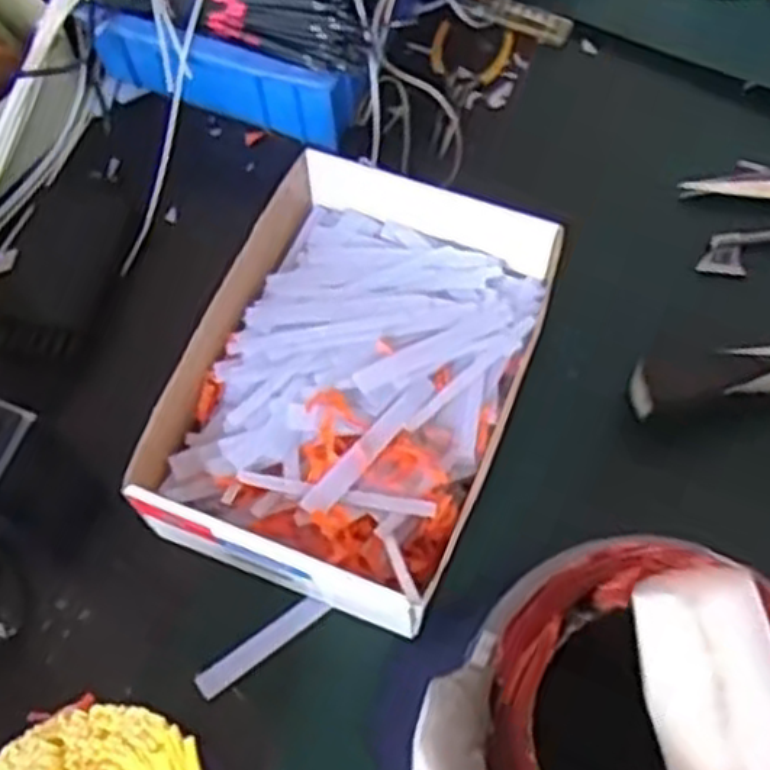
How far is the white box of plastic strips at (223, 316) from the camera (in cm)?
58.0
